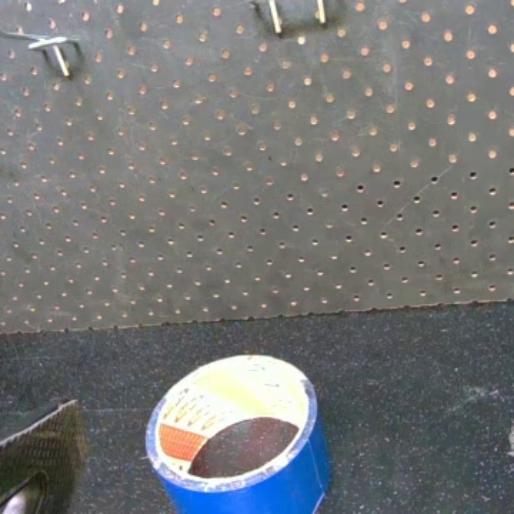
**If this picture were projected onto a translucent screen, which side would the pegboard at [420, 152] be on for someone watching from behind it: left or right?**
left

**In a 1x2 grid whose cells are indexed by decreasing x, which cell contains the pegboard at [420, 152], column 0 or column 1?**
column 0

